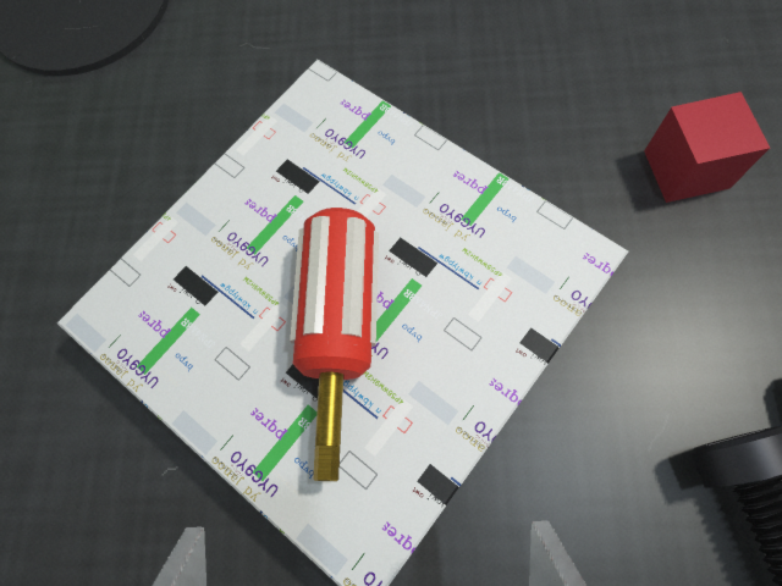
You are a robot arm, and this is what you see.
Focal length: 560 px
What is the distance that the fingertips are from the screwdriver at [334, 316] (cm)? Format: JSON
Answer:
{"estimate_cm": 7.5}
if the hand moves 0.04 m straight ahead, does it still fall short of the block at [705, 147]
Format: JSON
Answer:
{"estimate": true}
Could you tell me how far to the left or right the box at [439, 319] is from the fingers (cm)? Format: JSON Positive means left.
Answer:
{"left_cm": -2.4}
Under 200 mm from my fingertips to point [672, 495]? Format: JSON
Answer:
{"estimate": true}
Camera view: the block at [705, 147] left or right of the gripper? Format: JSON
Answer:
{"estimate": "right"}
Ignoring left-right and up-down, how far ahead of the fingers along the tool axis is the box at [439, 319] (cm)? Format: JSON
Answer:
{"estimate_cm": 8.2}
